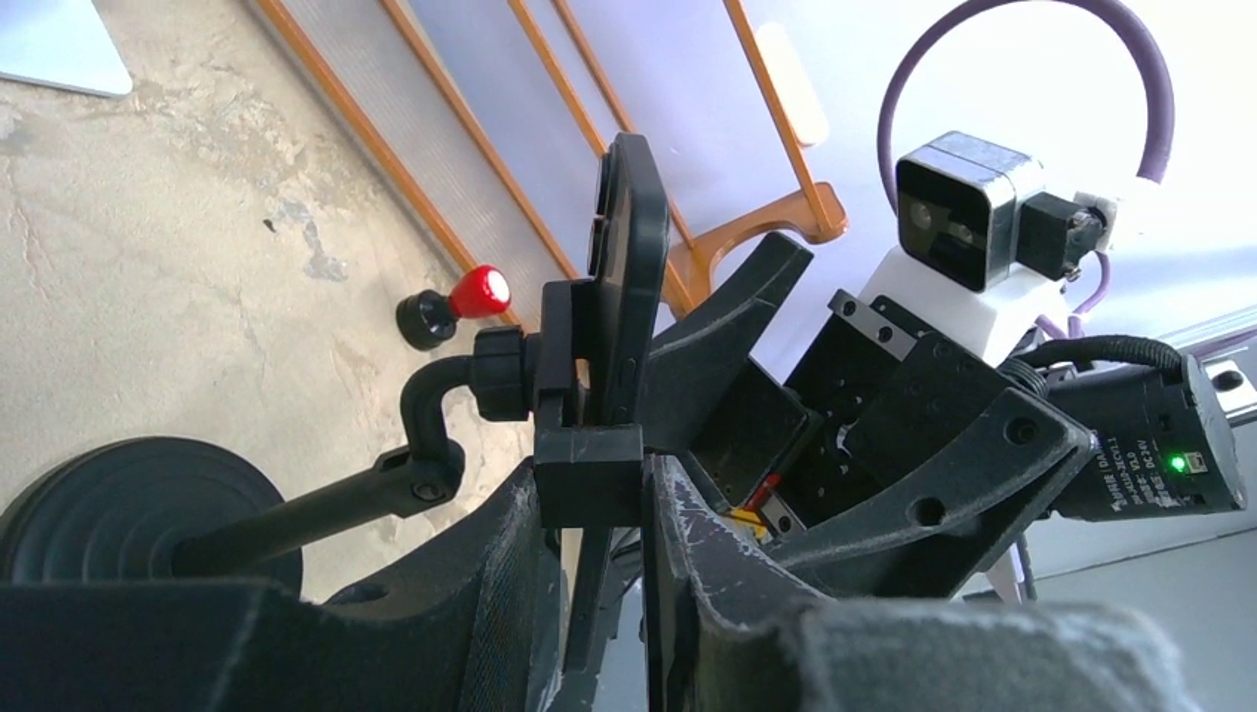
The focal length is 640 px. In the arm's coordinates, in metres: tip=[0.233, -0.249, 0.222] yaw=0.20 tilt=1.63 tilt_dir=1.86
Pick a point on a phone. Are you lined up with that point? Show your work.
Phone: at (630, 214)
Spot straight below the gripper: (79, 676)
Error right in the image: about -0.049 m, after correcting for the viewing angle (in raw pixels, the point is right of the landing spot)
Error up in the image: about 0.009 m
Image right, in the arm's axes = (cos(yaw), sin(yaw)) = (cos(0.20), sin(0.20)) = (0.980, 0.199)
Image up, in the arm's axes = (-sin(yaw), cos(yaw)) = (-0.199, 0.980)
Move = error right * image right + error up * image up = -0.049 * (0.980, 0.199) + 0.009 * (-0.199, 0.980) = (-0.050, -0.001) m
Goal = tip + move = (0.233, -0.249) + (-0.050, -0.001) = (0.183, -0.250) m
Distance to move = sqrt((-0.050)^2 + (-0.001)^2) = 0.050 m
Lined up (within 0.02 m)? 0.050 >= 0.02, so no
